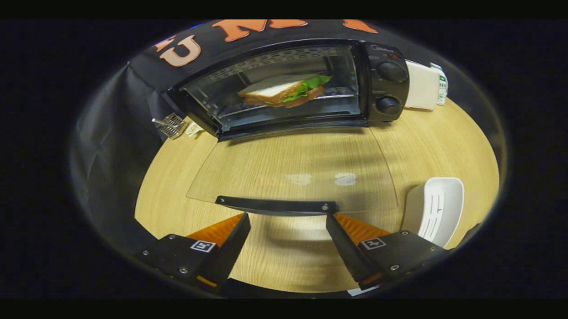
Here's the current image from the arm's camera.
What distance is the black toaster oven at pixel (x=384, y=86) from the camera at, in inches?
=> 5.4 in.
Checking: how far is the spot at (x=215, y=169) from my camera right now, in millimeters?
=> 323 mm.
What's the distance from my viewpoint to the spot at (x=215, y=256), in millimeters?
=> 64 mm.
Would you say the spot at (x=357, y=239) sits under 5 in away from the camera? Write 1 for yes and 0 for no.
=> 1
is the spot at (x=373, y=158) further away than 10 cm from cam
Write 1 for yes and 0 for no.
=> 1
